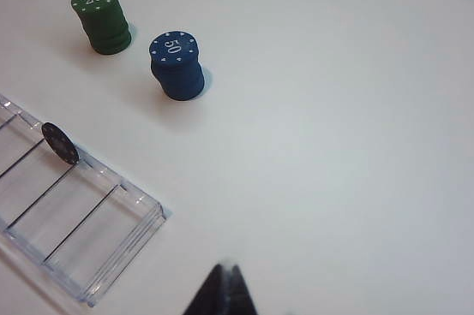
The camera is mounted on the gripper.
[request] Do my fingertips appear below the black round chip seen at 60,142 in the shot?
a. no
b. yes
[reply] b. yes
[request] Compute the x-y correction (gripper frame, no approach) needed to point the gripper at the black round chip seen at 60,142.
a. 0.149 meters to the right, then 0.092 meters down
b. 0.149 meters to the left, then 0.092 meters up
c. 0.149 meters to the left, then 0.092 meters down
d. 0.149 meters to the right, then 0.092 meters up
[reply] c. 0.149 meters to the left, then 0.092 meters down
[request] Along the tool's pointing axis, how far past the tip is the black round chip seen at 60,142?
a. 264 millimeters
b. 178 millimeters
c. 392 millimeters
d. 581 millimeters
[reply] b. 178 millimeters
